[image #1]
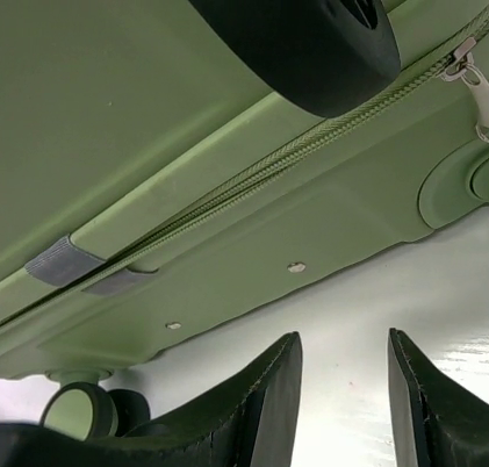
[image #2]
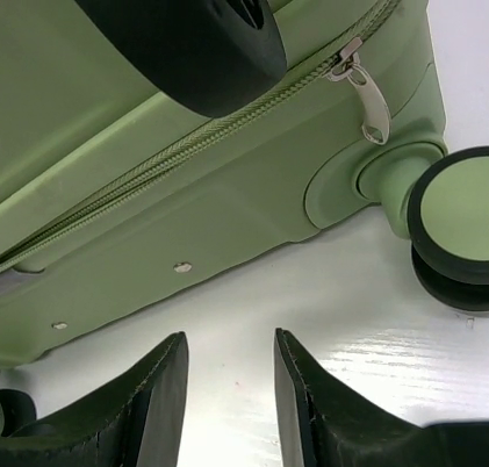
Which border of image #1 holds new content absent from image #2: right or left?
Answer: left
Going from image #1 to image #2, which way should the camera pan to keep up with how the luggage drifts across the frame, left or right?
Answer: left
